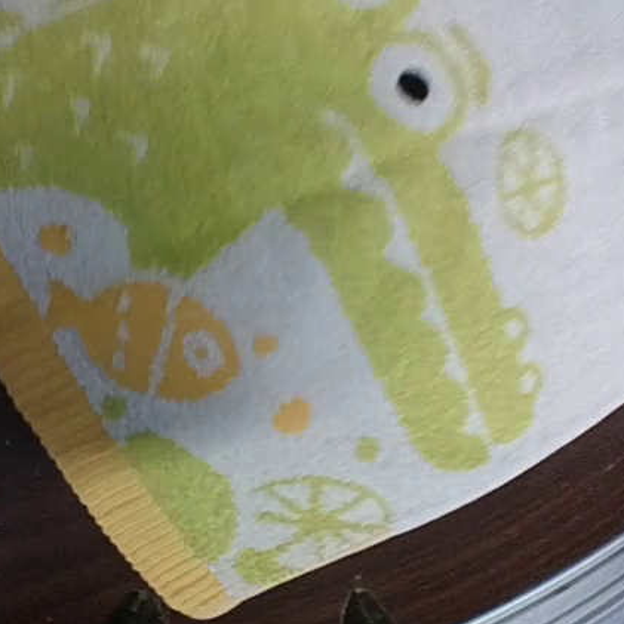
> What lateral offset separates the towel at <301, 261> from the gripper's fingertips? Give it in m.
0.013 meters right
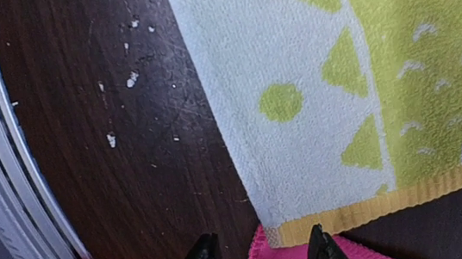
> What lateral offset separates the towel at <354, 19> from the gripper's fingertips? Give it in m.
0.030 meters right
